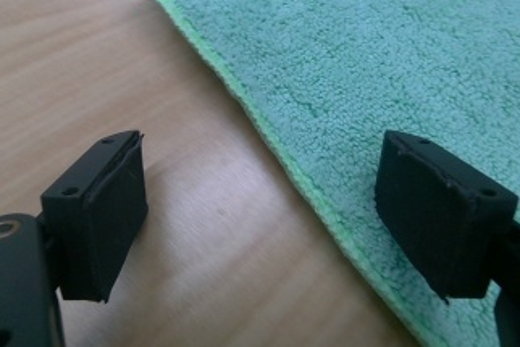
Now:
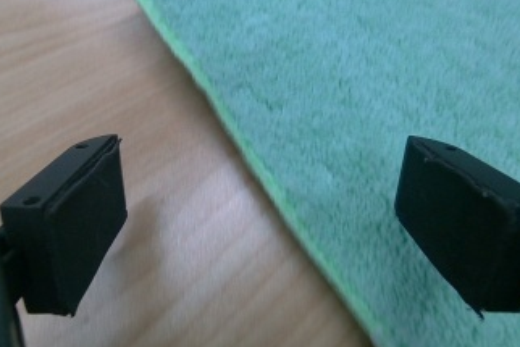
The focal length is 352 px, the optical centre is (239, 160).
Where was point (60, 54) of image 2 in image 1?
[94, 41]
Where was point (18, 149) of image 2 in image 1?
[55, 150]
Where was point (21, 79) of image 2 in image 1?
[54, 71]
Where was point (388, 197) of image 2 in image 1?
hidden
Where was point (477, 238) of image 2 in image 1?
on the gripper
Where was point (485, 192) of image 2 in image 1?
on the gripper
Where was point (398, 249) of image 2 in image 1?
hidden
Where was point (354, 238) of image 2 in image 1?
hidden
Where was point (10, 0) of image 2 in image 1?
out of view
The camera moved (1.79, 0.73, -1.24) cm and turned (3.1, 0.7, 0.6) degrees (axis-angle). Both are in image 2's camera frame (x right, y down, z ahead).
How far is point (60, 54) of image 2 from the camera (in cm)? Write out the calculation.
Match in image 1: (94, 41)
Lens distortion: small
Without the rotation = (94, 41) rotated by (-3.1, -0.7, -0.6) degrees = (90, 63)
Shift in x = 90 - 60 = 30 px
Pixels from centre = 90 - 239 = -149 px
Depth = (focal length · move right - pixels from centre · move ahead) / shift = (352 · 1.79 - (-149) · (-1.24)) / 30 = (630.08 - 184.76) / 30 = 445.32 / 30 = 14.8 cm
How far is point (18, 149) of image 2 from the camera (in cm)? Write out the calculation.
Match in image 1: (55, 150)
Lens distortion: small
Without the rotation = (55, 150) rotated by (-3.1, -0.7, -0.6) degrees = (49, 171)
Shift in x = 49 - 18 = 31 px
Pixels from centre = 49 - 239 = -190 px
Depth = (focal length · move right - pixels from centre · move ahead) / shift = (352 · 1.79 - (-190) · (-1.24)) / 31 = (630.08 - 235.6) / 31 = 394.48 / 31 = 12.7 cm
